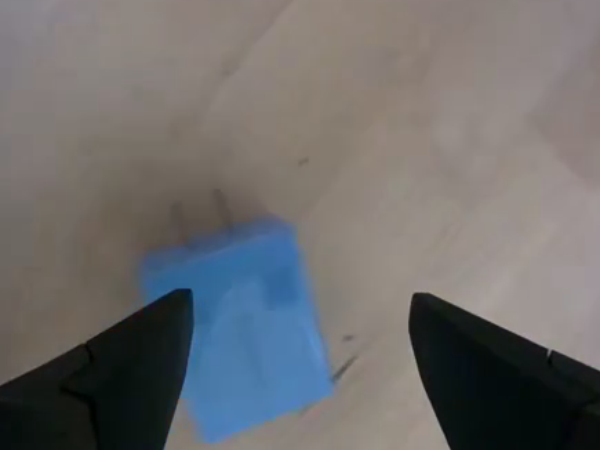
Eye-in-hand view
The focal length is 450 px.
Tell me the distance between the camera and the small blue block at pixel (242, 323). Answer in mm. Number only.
124

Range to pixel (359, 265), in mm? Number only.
163

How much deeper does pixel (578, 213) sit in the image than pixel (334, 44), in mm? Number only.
45

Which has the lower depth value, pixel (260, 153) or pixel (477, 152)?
pixel (260, 153)

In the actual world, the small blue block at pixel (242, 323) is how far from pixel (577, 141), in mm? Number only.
151

